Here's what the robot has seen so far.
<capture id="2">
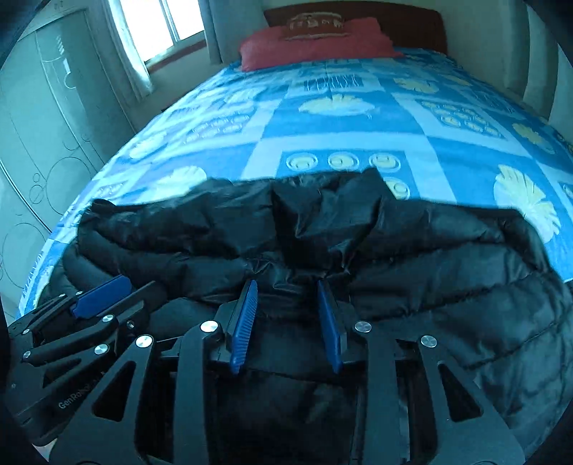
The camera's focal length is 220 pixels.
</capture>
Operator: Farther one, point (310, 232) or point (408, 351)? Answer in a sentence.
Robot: Checking point (310, 232) against point (408, 351), the farther from the camera turns out to be point (310, 232).
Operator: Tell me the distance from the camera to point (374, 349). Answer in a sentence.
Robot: The picture puts point (374, 349) at a depth of 0.062 m.
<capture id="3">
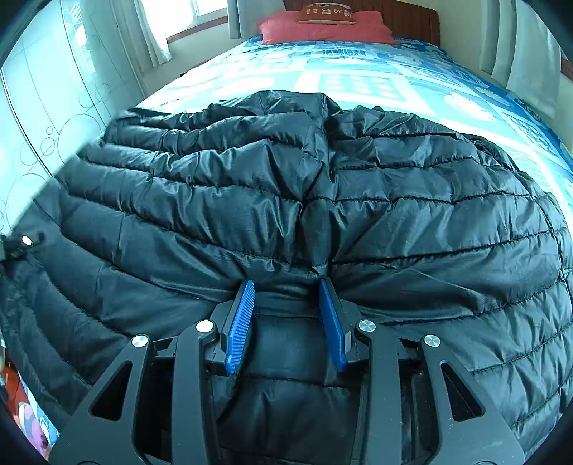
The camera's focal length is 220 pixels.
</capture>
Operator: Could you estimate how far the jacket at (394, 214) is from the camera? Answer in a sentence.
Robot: The camera sees the jacket at (394, 214) at a depth of 0.118 m.
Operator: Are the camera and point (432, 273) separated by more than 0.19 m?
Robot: no
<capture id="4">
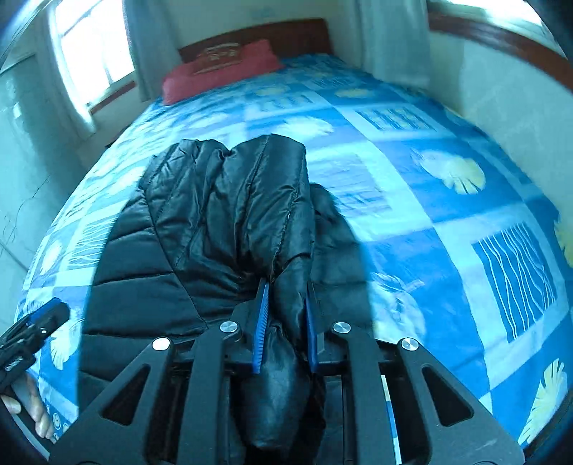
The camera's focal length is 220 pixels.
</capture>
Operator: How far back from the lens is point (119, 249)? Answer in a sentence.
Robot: Point (119, 249) is at a depth of 0.144 m.
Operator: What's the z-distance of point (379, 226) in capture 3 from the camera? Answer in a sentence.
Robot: Measured from the camera, point (379, 226) in capture 3 is 0.117 m away.
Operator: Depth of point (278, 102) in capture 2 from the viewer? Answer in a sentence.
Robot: The camera's distance to point (278, 102) in capture 2 comes out to 0.424 m.
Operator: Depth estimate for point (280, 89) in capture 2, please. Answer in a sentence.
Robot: As far as I can tell, point (280, 89) in capture 2 is 0.497 m from the camera.
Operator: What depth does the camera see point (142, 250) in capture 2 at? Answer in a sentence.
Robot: In camera coordinates, point (142, 250) in capture 2 has a depth of 0.153 m.
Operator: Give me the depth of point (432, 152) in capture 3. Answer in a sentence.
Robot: Seen from the camera, point (432, 152) in capture 3 lies at a depth of 0.139 m.
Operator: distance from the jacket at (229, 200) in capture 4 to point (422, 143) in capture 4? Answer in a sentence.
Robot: In the real scene, the jacket at (229, 200) in capture 4 and point (422, 143) in capture 4 are separated by 0.406 m, point to point.
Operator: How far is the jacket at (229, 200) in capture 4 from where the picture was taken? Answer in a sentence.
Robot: The jacket at (229, 200) in capture 4 sits 0.143 m from the camera.
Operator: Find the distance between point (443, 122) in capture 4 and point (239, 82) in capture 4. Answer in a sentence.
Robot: Point (443, 122) in capture 4 and point (239, 82) in capture 4 are 1.058 m apart.
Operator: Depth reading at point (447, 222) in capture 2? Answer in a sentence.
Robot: Seen from the camera, point (447, 222) in capture 2 lies at a depth of 0.129 m.
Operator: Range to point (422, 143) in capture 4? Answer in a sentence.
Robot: Point (422, 143) in capture 4 sits 0.356 m from the camera.
